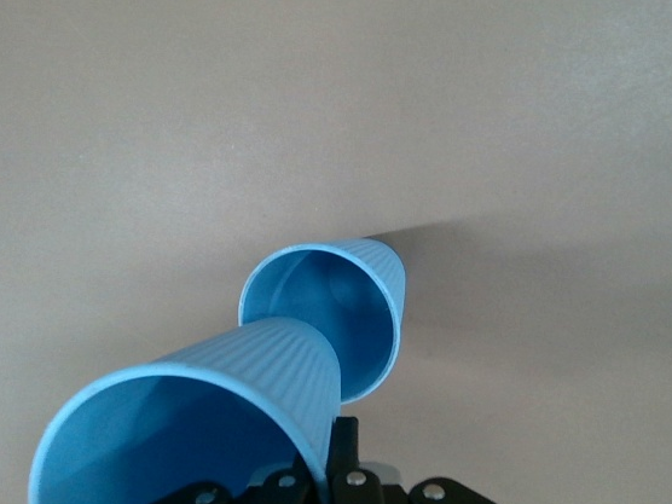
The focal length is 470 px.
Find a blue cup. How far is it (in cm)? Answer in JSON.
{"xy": [227, 407], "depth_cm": 21.0}
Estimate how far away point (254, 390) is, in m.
0.121
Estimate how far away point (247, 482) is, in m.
0.194
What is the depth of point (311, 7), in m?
0.291
